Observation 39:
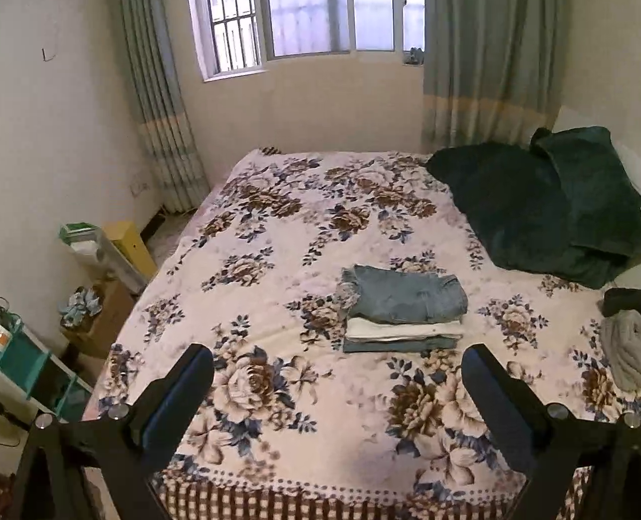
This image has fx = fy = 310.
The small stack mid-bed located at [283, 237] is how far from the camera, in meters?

1.20 m

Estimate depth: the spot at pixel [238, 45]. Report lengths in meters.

1.72 m

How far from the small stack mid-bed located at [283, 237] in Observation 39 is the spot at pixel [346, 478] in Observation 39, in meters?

0.88 m

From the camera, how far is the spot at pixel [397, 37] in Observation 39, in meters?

1.48 m

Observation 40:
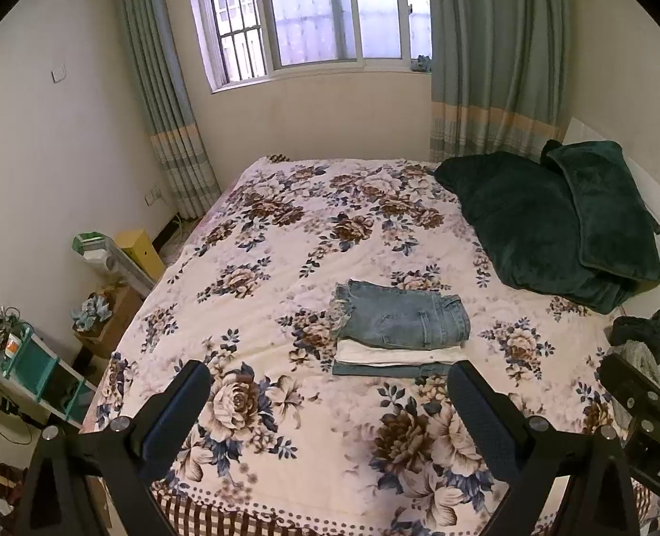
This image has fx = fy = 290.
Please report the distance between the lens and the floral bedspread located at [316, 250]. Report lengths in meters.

1.05 m

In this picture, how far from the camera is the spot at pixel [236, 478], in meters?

0.51 m

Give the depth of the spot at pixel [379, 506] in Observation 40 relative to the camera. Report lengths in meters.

0.45 m

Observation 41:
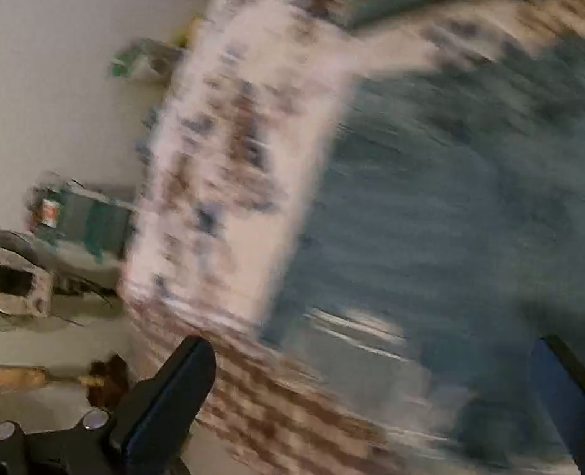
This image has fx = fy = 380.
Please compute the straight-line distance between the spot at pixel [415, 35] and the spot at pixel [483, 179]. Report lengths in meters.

0.22 m

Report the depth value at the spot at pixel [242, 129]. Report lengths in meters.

0.66 m

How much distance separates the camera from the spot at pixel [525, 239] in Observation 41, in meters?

0.26 m

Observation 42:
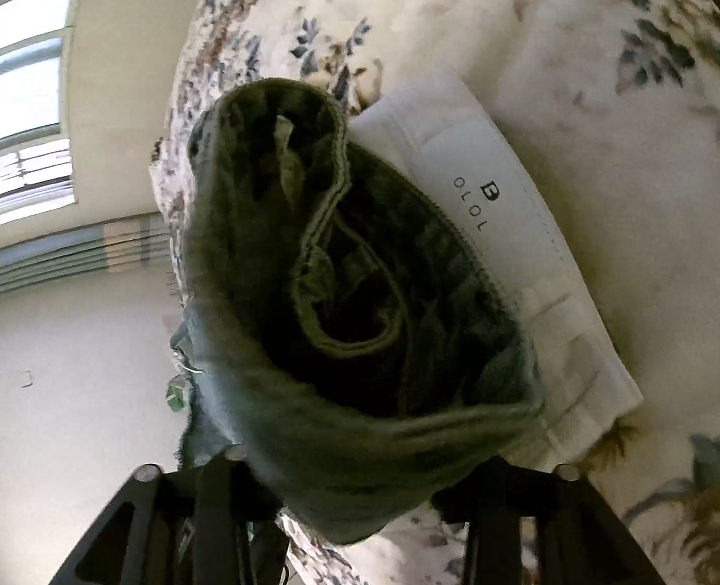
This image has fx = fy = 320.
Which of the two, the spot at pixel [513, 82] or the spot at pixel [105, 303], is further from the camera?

The spot at pixel [105, 303]

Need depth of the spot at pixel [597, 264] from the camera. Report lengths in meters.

0.09 m

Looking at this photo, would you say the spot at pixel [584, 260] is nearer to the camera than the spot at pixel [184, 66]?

Yes

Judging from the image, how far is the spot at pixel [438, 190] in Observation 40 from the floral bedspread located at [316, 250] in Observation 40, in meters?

0.68 m

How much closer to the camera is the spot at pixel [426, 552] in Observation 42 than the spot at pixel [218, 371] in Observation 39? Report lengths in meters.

0.61 m

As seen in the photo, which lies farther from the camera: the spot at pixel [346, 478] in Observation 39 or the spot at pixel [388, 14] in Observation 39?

The spot at pixel [388, 14] in Observation 39

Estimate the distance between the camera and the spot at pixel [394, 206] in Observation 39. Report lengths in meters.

1.29 m

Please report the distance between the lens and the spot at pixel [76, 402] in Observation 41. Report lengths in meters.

1.74 m

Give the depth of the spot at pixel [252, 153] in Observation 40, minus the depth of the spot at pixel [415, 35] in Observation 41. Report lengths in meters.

1.52 m

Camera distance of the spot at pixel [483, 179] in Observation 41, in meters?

0.30 m

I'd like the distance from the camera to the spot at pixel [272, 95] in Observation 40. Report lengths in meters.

1.61 m

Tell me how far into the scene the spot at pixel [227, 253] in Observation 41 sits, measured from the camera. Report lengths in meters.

0.58 m

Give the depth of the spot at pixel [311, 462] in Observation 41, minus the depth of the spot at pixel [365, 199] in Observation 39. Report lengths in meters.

-0.98 m

